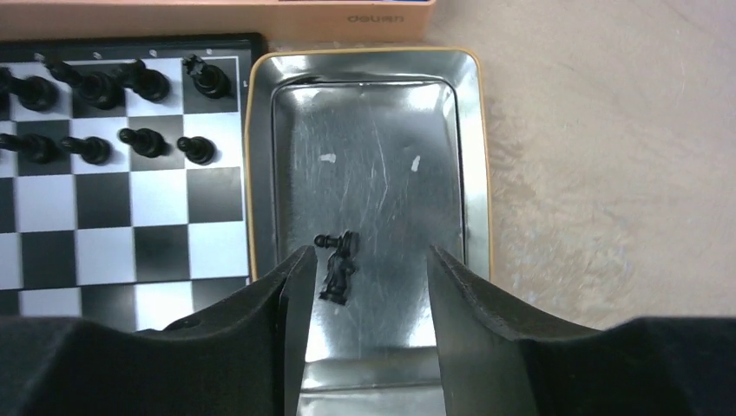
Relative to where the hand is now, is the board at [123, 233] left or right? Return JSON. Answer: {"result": "left"}
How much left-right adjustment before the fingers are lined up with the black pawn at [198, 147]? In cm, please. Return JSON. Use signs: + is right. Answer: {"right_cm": -9.5}
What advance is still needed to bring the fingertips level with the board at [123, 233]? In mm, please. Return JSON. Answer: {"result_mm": 42}
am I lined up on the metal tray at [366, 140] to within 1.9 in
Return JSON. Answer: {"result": true}
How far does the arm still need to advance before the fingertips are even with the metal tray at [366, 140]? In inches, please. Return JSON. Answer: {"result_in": 3.9}
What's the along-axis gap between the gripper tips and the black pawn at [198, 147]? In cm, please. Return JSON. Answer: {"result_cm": 7.5}
